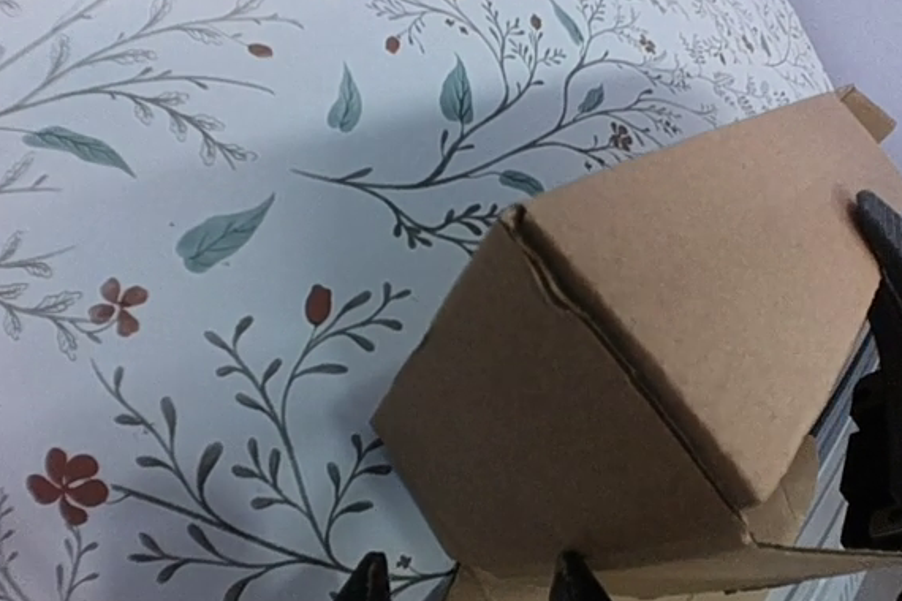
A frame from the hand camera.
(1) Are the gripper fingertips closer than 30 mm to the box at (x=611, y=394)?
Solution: Nope
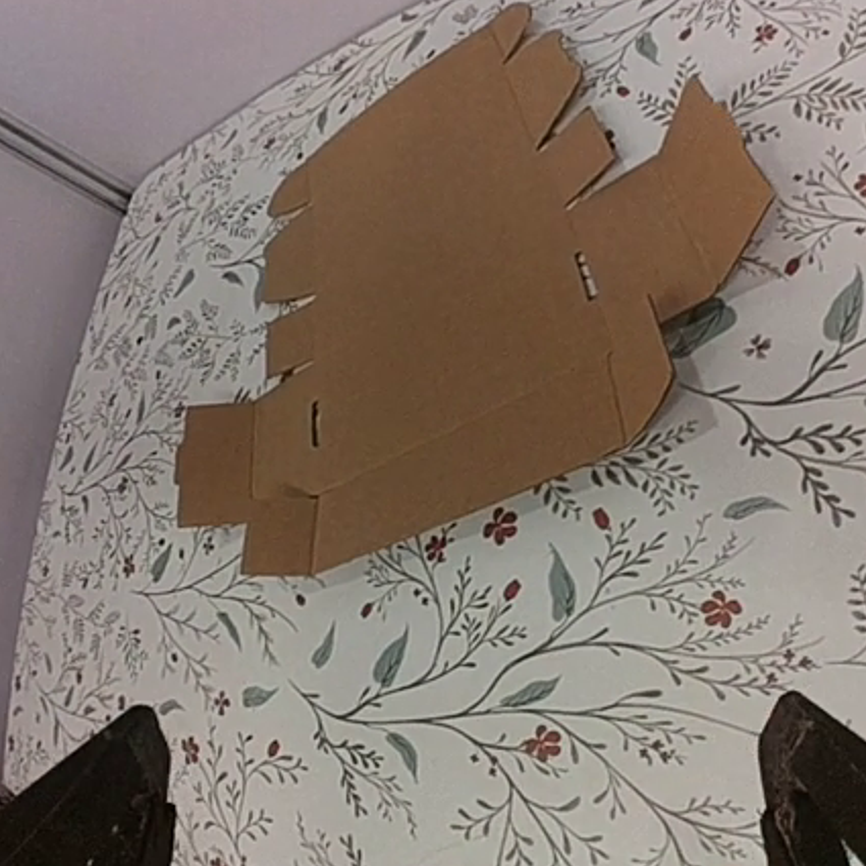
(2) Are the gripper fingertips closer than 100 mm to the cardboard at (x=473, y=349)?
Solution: Nope
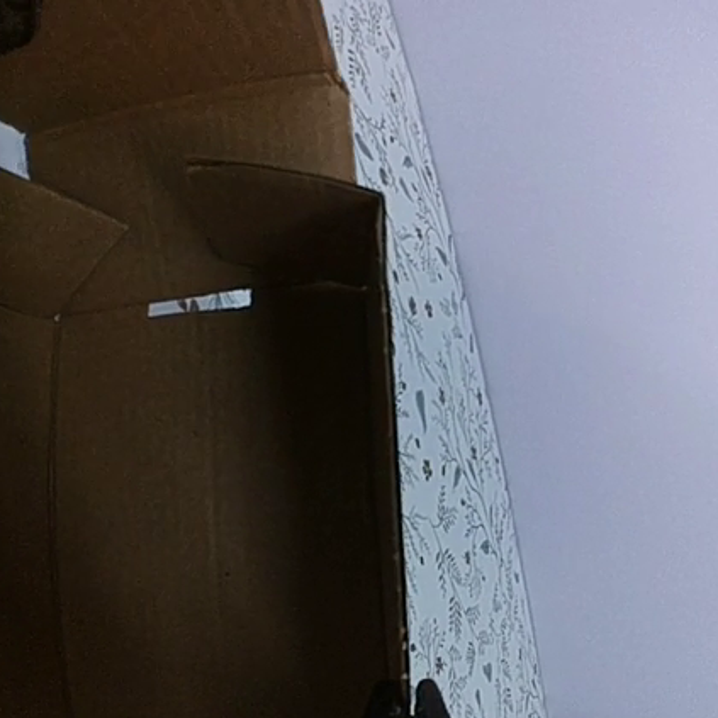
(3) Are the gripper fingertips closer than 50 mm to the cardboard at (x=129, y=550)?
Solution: Nope
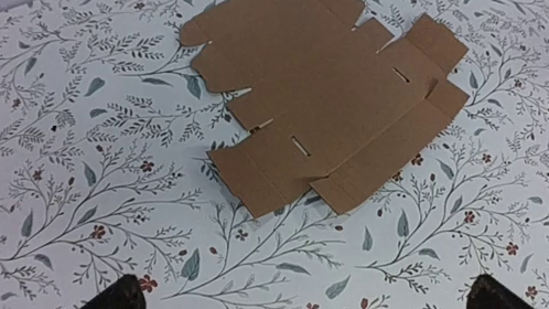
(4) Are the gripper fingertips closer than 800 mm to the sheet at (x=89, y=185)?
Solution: Yep
